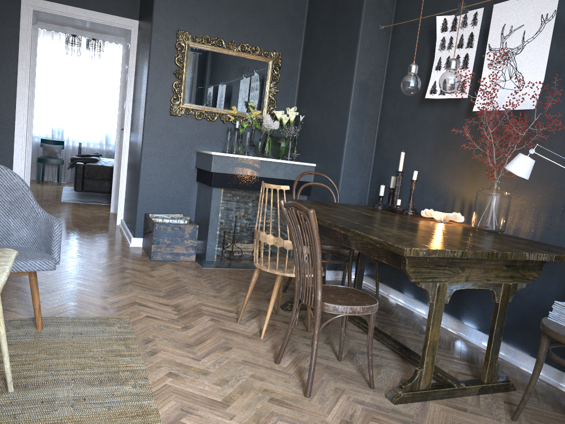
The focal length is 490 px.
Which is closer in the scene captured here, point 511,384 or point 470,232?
point 511,384

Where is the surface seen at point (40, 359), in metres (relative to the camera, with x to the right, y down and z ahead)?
(-1.06, 0.61, 2.14)

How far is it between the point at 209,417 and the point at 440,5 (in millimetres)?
3210

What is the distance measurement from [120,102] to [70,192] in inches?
95.9

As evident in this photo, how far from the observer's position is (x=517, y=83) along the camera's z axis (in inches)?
110

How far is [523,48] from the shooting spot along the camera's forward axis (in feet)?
9.07

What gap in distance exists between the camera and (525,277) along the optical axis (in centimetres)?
233

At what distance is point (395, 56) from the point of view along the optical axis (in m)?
4.03

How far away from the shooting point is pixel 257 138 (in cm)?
495

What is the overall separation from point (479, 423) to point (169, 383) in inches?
51.7

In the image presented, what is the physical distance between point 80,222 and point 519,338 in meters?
4.57

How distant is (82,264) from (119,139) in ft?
9.77

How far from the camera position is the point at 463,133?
3.28m

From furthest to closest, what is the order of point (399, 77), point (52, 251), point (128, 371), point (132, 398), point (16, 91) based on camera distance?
point (16, 91) > point (399, 77) > point (52, 251) > point (128, 371) > point (132, 398)

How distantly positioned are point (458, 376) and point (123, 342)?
1705mm

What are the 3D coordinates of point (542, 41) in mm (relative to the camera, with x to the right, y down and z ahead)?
(1411, -965, 2653)

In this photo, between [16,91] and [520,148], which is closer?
[520,148]

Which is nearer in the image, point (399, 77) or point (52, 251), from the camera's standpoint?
point (52, 251)

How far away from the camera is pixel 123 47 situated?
6.23m

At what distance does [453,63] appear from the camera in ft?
8.18

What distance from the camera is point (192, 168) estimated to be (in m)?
4.74

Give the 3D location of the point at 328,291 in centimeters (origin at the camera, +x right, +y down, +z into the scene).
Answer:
(22, 34, 232)

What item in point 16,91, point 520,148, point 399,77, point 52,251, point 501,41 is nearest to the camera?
point 52,251
